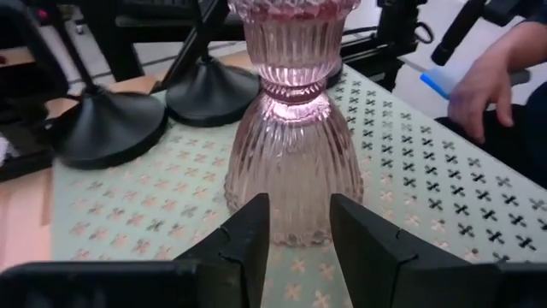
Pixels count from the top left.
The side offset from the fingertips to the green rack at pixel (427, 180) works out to 0.067 m right.
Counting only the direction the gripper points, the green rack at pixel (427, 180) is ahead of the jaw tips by 0.032 m.
